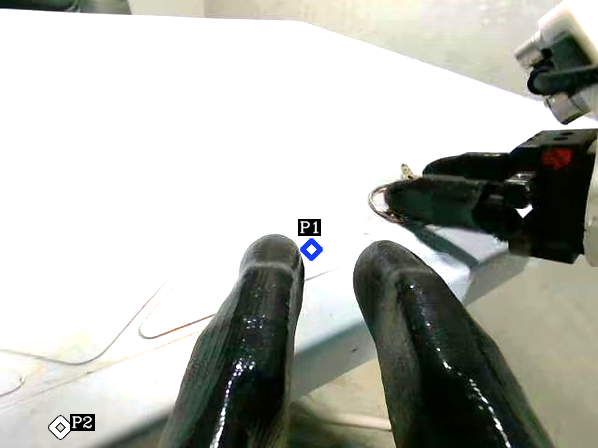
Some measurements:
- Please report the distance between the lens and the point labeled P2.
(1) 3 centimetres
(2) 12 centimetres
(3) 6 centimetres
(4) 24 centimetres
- (2) 12 centimetres
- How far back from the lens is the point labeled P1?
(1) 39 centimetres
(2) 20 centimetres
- (2) 20 centimetres
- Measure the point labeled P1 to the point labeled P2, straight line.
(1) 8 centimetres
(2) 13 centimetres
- (2) 13 centimetres
